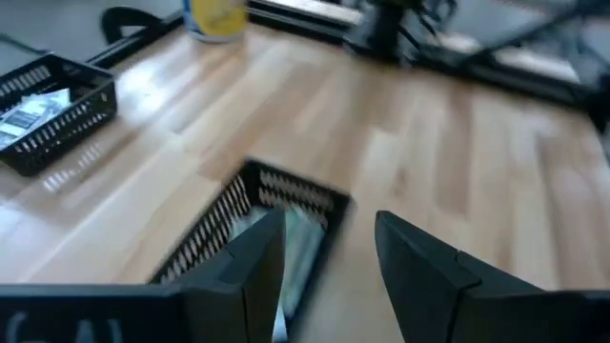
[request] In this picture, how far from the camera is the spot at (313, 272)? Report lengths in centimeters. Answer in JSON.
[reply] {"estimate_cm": 25.2}
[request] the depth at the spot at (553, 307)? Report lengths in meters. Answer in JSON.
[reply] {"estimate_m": 0.038}
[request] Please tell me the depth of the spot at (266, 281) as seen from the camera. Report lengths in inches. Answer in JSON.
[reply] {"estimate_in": 3.0}
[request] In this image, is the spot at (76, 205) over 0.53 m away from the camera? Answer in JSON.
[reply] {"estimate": false}
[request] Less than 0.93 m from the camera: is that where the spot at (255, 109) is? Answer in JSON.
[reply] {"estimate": true}
